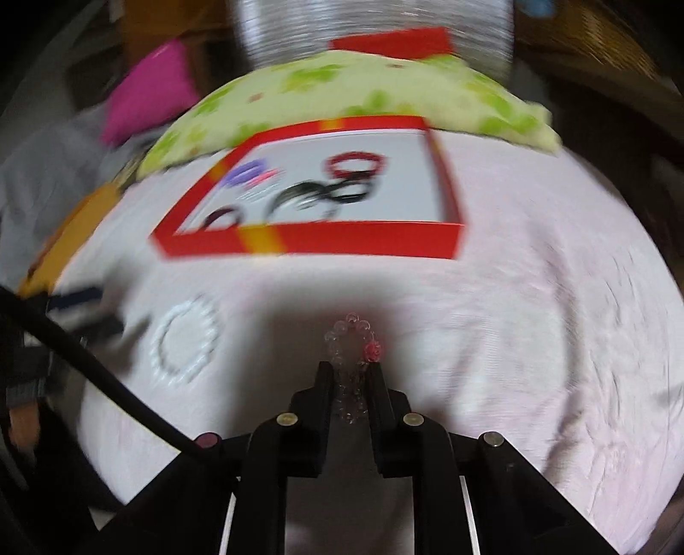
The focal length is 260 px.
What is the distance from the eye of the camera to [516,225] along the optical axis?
0.623 feet

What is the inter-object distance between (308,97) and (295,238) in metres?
0.341

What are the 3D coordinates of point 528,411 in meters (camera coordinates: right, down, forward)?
(0.094, 0.057, 0.102)

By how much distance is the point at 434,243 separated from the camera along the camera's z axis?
6.35 inches

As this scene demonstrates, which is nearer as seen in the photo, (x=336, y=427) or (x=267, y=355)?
(x=336, y=427)

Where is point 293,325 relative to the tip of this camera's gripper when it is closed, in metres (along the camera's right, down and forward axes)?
(-0.032, -0.022, 0.022)

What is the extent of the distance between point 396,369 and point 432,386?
20 millimetres

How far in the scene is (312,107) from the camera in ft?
1.129

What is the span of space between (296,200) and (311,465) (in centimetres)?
21.6

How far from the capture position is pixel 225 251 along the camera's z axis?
0.644ft

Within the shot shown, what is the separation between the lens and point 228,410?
0.408 feet

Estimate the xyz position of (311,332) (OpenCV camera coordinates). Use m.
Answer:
(-0.020, 0.018, 0.147)

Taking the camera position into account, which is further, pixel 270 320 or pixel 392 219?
pixel 392 219

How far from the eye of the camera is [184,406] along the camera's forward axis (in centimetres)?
12.7

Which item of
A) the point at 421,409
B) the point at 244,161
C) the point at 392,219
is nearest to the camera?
the point at 421,409

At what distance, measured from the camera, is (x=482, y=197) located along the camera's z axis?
0.216 m

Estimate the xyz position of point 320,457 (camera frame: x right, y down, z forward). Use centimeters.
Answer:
(-0.8, 4.6, 6.6)

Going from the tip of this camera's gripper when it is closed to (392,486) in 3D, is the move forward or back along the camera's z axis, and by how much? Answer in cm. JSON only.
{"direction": "back", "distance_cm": 3.4}

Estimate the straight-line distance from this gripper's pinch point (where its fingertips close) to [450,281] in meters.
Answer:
0.085

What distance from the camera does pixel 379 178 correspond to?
23.4 centimetres

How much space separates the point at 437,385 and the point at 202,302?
6.49 inches

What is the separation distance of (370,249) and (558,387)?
148 millimetres

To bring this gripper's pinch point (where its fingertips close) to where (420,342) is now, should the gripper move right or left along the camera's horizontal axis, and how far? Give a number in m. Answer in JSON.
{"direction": "right", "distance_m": 0.038}

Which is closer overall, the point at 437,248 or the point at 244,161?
the point at 437,248

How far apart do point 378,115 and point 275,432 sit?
39.2cm

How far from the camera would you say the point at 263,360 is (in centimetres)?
14.0

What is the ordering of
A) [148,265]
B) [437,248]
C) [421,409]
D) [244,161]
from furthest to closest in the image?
[244,161]
[148,265]
[437,248]
[421,409]
